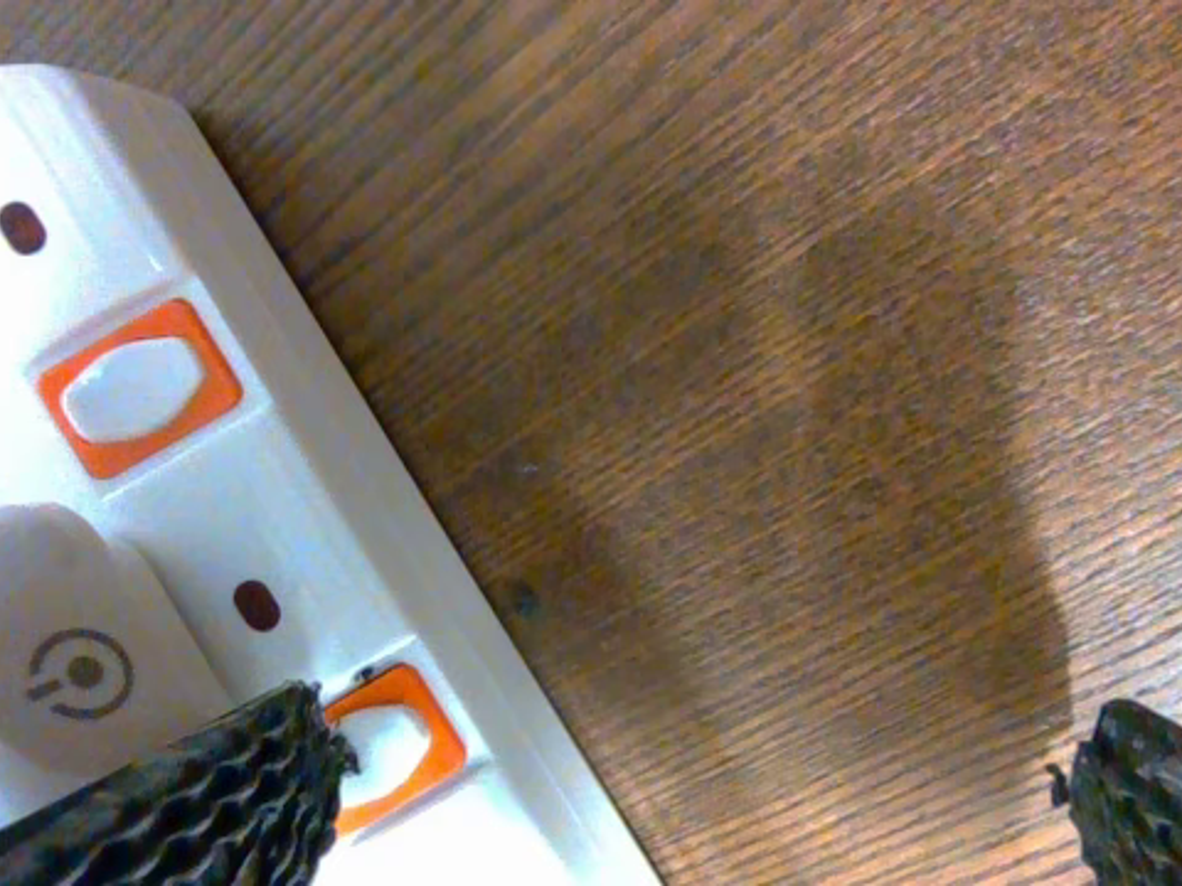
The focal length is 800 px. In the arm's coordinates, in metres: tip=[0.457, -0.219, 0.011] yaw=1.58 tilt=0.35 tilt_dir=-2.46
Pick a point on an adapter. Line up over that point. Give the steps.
Adapter: pixel (30, 650)
Spot straight below the gripper: (742, 661)
Error right in the picture: about -0.060 m
Error up in the picture: about 0.018 m
Picture right, in the arm's axes = (cos(yaw), sin(yaw)) = (cos(1.58), sin(1.58)) = (-0.009, 1.000)
Picture up, in the arm's axes = (-sin(yaw), cos(yaw)) = (-1.000, -0.009)
Move = error right * picture right + error up * picture up = -0.060 * (-0.009, 1.000) + 0.018 * (-1.000, -0.009) = (-0.017, -0.060) m
New position = tip + move = (0.457, -0.219) + (-0.017, -0.060) = (0.440, -0.279) m
Distance to move = sqrt((-0.017)^2 + (-0.060)^2) = 0.062 m
Lined up to begin with (within 0.02 m)? 0.062 >= 0.02, so no
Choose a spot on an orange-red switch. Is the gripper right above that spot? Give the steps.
Orange-red switch: pixel (387, 722)
Spot straight below the gripper: (742, 661)
Error right in the picture: about -0.041 m
Error up in the picture: about -0.002 m
Picture right, in the arm's axes = (cos(yaw), sin(yaw)) = (cos(1.58), sin(1.58)) = (-0.009, 1.000)
Picture up, in the arm's axes = (-sin(yaw), cos(yaw)) = (-1.000, -0.009)
Move = error right * picture right + error up * picture up = -0.041 * (-0.009, 1.000) + (-0.002) * (-1.000, -0.009) = (0.002, -0.041) m
New position = tip + move = (0.457, -0.219) + (0.002, -0.041) = (0.459, -0.260) m
Distance to move = sqrt(0.002^2 + (-0.041)^2) = 0.041 m
Lined up (within 0.02 m)? 0.041 >= 0.02, so no
